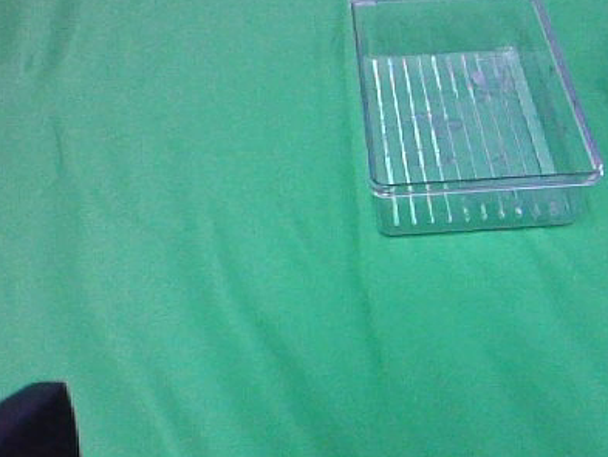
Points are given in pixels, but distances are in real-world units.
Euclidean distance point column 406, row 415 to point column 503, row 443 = 5 cm
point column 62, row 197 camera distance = 50 cm
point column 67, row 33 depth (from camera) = 61 cm
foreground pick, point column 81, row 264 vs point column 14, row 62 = point column 81, row 264
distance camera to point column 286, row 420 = 39 cm
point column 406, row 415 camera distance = 39 cm
